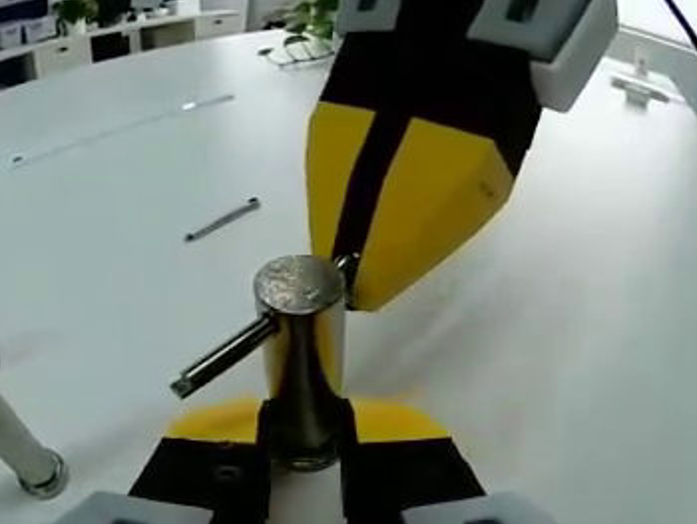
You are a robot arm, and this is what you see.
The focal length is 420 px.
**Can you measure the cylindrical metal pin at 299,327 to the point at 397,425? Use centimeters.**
about 3.4cm

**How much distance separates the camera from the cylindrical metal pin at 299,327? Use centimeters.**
about 8.5cm

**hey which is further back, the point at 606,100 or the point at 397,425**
the point at 606,100

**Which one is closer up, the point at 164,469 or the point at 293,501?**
the point at 164,469

